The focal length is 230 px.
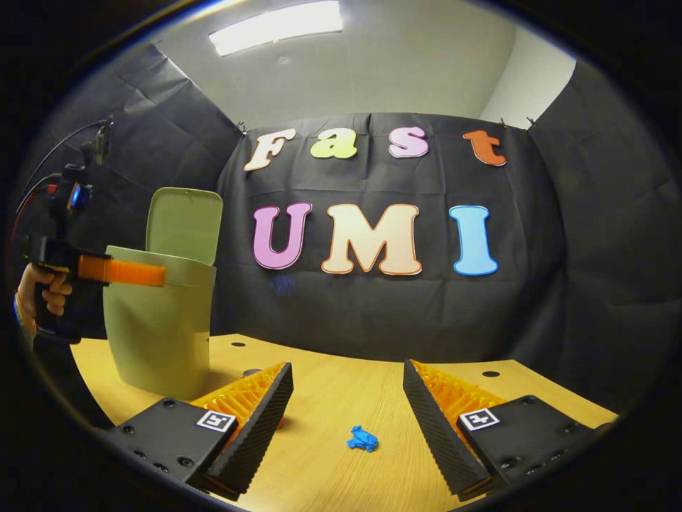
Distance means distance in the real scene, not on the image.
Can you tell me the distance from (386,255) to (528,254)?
0.544 meters

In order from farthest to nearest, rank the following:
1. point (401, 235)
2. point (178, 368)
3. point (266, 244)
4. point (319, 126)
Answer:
point (319, 126) > point (266, 244) > point (401, 235) > point (178, 368)

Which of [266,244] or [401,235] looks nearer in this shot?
[401,235]

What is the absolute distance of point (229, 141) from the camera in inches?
42.94

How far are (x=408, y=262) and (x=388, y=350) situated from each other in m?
0.343

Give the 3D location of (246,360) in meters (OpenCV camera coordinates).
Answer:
(-0.284, 0.350, 0.558)

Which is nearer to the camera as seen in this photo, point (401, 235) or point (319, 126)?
point (401, 235)

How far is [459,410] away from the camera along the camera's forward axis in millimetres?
70

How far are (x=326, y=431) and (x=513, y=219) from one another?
93.2 centimetres

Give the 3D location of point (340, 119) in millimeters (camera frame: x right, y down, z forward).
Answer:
(-11, -914, 1098)

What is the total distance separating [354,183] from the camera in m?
0.896

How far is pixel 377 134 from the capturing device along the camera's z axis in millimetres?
993

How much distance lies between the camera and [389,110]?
4.611ft

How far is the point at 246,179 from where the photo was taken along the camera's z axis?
1057 mm

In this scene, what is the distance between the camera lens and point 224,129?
0.999m

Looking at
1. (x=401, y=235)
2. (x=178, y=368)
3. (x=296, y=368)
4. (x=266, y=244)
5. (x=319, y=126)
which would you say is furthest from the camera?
(x=319, y=126)

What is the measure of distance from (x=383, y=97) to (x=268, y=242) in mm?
1607

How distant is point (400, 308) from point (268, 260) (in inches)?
21.65

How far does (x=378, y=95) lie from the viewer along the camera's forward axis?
1.355 metres

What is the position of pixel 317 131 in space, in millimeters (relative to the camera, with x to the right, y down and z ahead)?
(-136, -792, 1080)

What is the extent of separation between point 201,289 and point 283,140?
1.131m

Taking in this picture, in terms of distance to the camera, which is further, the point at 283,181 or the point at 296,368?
the point at 283,181

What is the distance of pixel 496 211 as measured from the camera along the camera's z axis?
0.693 metres
